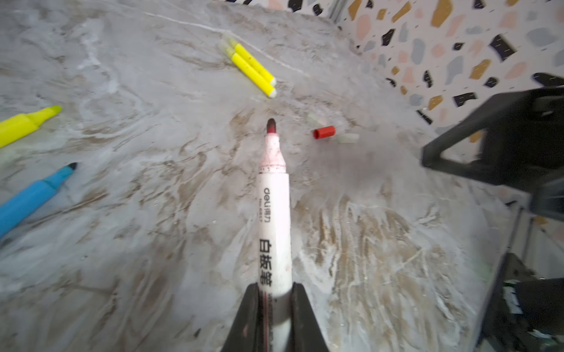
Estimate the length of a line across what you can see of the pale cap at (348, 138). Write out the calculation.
True size ≈ 4.1 cm
Endpoints: (337, 138), (359, 138)
Apparent size = 359 - 337 = 22 px
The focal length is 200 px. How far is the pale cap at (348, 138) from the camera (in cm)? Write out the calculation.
Depth = focal length * true size / apparent size = 200 * 4.1 / 22 = 37.3 cm
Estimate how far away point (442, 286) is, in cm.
27.7
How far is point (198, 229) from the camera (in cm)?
19.9
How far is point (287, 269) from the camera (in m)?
0.080
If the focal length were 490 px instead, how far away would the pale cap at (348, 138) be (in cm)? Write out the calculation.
Depth = focal length * true size / apparent size = 490 * 4.1 / 22 = 91.3 cm
